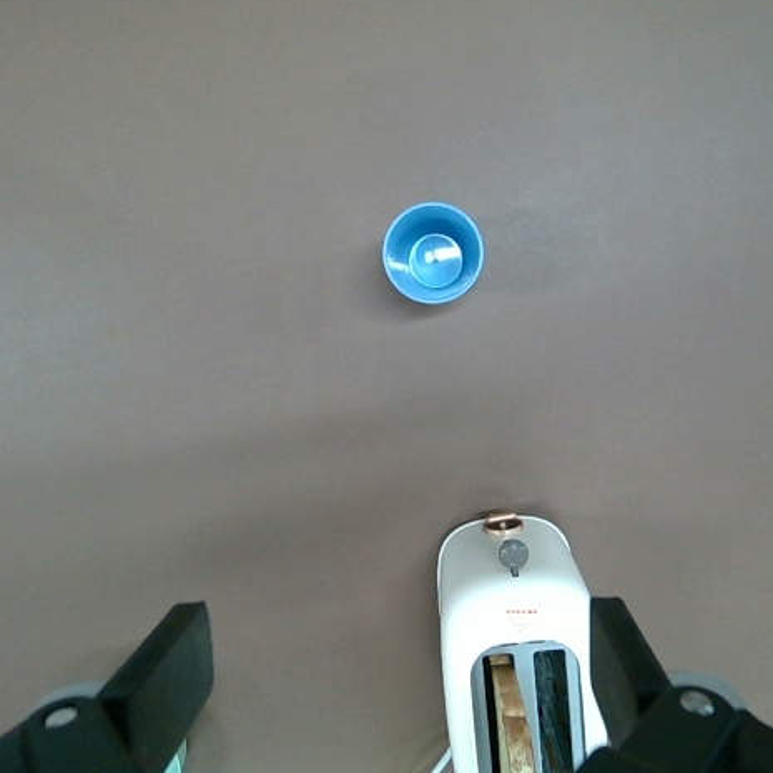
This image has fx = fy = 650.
**Question:** Robot, how far forward along the gripper's axis is the toaster at (512,642) from your fingertips?
A) 332mm
B) 537mm
**Answer:** A)

**Question:** how much to move the arm left or right and up or down so it lines up with the toaster at (512,642)
A) left: 70mm / down: 195mm
B) right: 70mm / down: 195mm
C) right: 70mm / up: 195mm
D) left: 70mm / up: 195mm
**Answer:** B)

